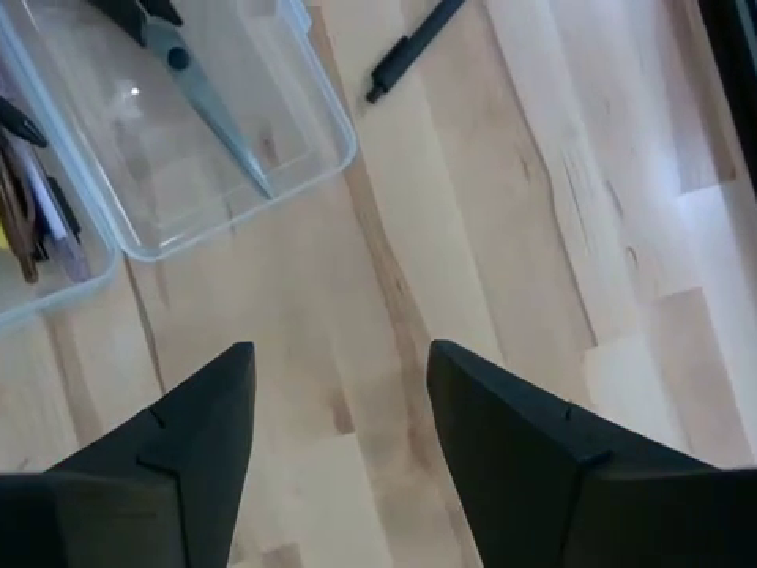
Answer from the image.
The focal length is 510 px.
the black pen at pixel column 415, row 46 offset from the gripper tips along pointing direction:
209 mm
alignment offset from the gripper's centerline to the black pen at pixel column 415, row 46:
48 mm right; 80 mm up
